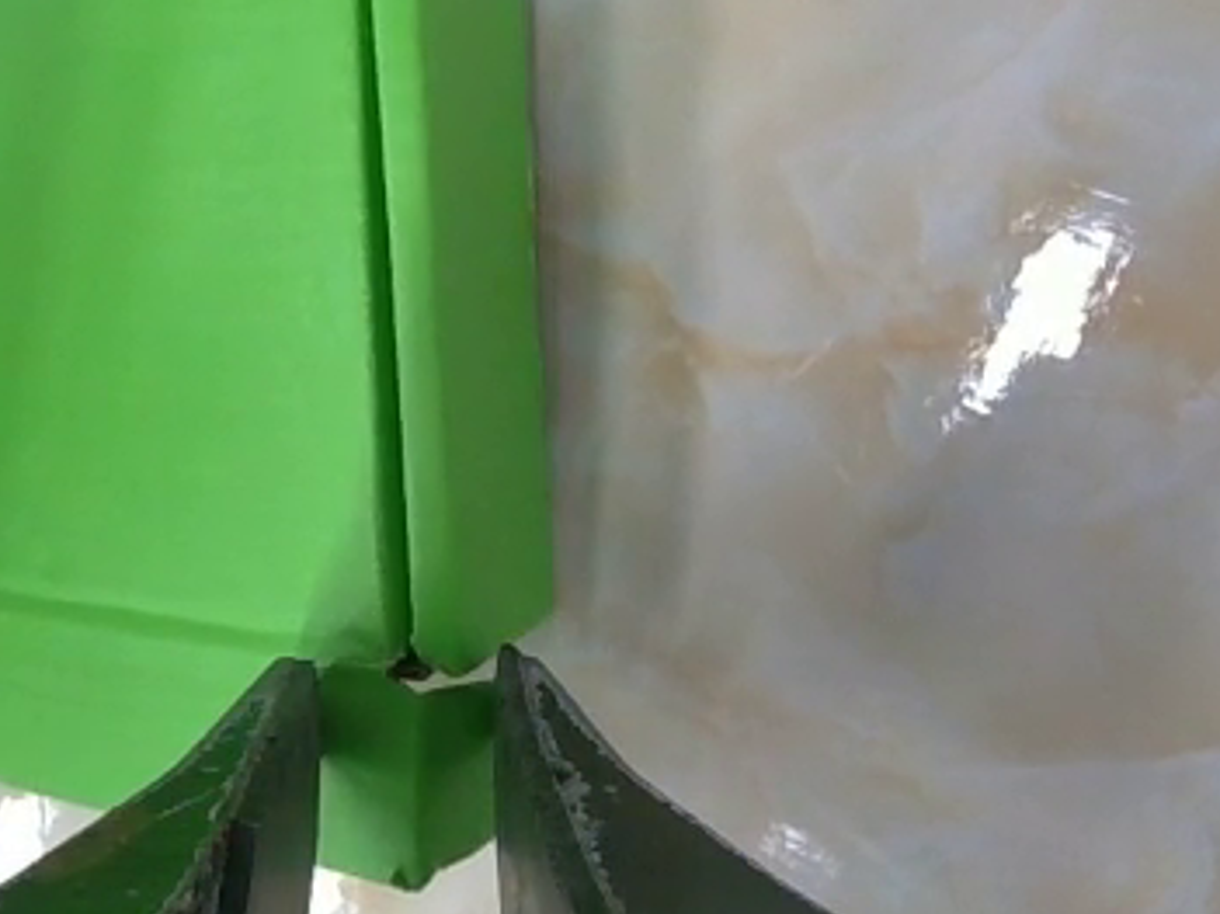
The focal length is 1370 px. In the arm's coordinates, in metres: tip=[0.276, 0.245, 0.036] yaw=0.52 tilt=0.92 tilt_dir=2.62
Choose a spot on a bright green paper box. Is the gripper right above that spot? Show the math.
Bright green paper box: pixel (119, 238)
Going straight down, the gripper lands at: (407, 686)
Error right in the image ≈ -0.034 m
Error up in the image ≈ 0.048 m
Image right, in the arm's axes = (cos(yaw), sin(yaw)) = (cos(0.52), sin(0.52)) = (0.868, 0.497)
Image up, in the arm's axes = (-sin(yaw), cos(yaw)) = (-0.497, 0.868)
Move = error right × image right + error up × image up = -0.034 × (0.868, 0.497) + 0.048 × (-0.497, 0.868) = (-0.053, 0.025) m
New position = tip + move = (0.276, 0.245) + (-0.053, 0.025) = (0.223, 0.270) m
Distance to move = √((-0.053)² + 0.025²) = 0.059 m
Lined up (within 0.02 m)? 0.059 ≥ 0.02, so no
